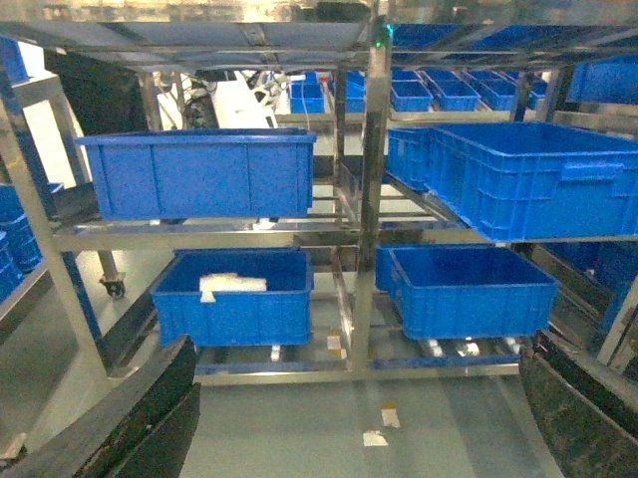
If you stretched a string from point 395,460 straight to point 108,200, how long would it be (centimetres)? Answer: 97.3 cm.
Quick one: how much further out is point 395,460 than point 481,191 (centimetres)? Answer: 35.9 cm.
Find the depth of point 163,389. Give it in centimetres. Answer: 8.1 cm.
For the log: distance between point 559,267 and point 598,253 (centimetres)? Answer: 15.2 cm.
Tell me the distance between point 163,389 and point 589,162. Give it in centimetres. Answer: 76.5 cm.
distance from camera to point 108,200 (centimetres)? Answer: 83.8 cm.
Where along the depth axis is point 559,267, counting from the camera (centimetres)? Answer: 145.3 cm.
